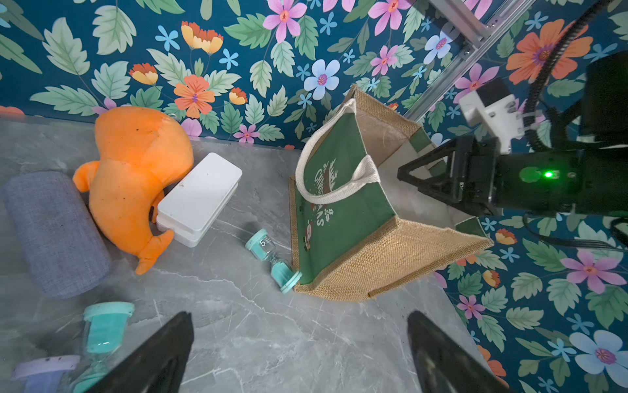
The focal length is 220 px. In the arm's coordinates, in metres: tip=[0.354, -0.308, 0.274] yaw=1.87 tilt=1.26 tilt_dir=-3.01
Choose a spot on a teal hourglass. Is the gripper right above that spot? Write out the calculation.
Teal hourglass: at (273, 261)
Going straight down, the gripper lands at: (202, 381)
Error right in the picture ≈ 0.066 m
Error up in the picture ≈ 0.151 m
Picture right, in the arm's axes = (cos(yaw), sin(yaw)) = (cos(1.87), sin(1.87)) = (-0.295, 0.956)
Picture up, in the arm's axes = (-sin(yaw), cos(yaw)) = (-0.956, -0.295)
Move = error right · picture right + error up · picture up = 0.066 · (-0.295, 0.956) + 0.151 · (-0.956, -0.295) = (-0.164, 0.019) m
Goal = tip + move = (0.354, -0.308) + (-0.164, 0.019) = (0.190, -0.289) m
Length of the move = √((-0.164)² + 0.019²) = 0.165 m
Lined up (within 0.02 m)? 0.165 ≥ 0.02, so no
